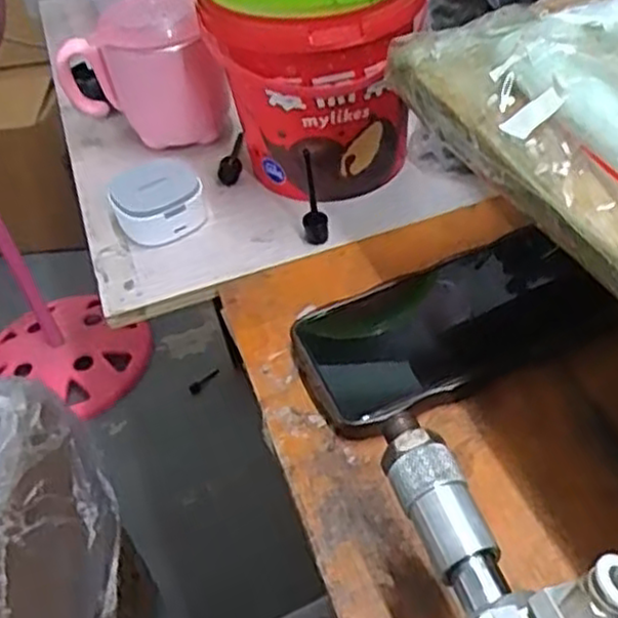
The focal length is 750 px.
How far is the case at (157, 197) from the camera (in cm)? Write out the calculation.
Endpoints: (116, 220), (202, 184)
Physical size ≈ 5.9 cm
Size in the image = √((202 - 116)² + (220 - 184)²) = 93 px
Depth = focal length · physical size / size in the image = 750 · 5.9 / 93 = 47.6 cm
